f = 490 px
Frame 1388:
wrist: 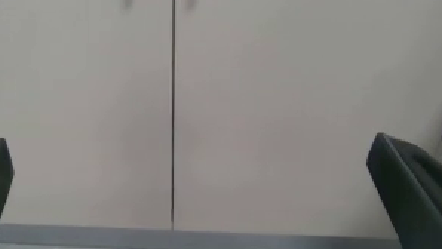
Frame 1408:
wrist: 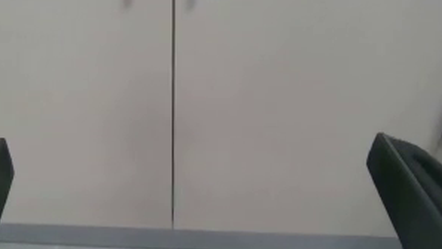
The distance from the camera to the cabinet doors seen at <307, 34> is 69 cm.
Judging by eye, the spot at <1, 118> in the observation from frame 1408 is 73 cm from the camera.
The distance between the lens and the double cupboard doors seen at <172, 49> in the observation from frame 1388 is 69 cm.
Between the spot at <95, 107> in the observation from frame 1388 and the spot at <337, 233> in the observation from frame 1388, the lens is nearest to the spot at <95, 107> in the observation from frame 1388.
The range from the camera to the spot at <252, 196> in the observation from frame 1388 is 85 cm.
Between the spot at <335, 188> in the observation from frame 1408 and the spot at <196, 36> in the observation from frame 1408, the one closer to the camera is the spot at <196, 36> in the observation from frame 1408.
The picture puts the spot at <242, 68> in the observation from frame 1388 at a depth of 71 cm.
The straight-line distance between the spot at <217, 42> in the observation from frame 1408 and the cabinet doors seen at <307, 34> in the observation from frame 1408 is 12 cm.
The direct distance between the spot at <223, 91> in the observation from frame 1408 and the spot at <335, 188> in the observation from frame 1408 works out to 28 cm.
